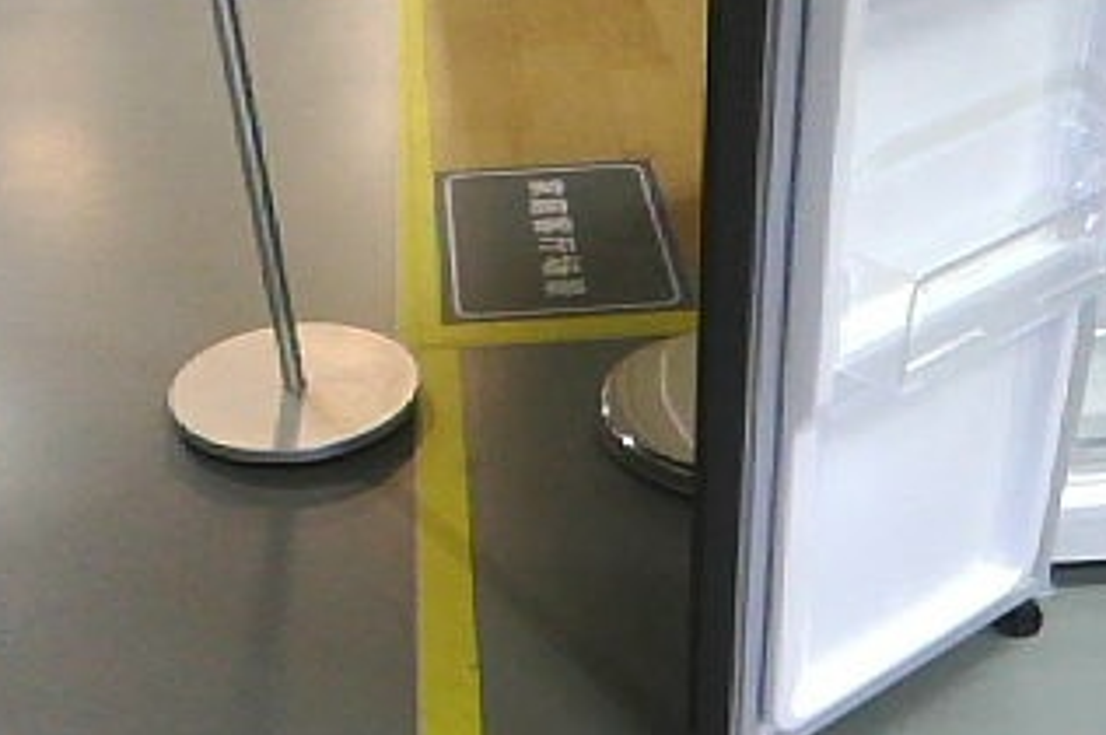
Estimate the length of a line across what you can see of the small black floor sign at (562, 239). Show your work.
True span: about 28.5 cm
Endpoints: (444, 247), (668, 233)
Apparent span = sqrt((668 - 444)^2 + (247 - 233)^2) = 224 px
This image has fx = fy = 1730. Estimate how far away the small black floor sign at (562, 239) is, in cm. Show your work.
Depth = focal length * true span / apparent span = 1730 * 28.5 / 224 = 220.1 cm
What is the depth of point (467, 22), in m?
2.856
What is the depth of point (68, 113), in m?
2.564
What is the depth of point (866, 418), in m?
1.181
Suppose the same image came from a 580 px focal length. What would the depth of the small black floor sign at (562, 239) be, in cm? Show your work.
Depth = focal length * true span / apparent span = 580 * 28.5 / 224 = 73.8 cm
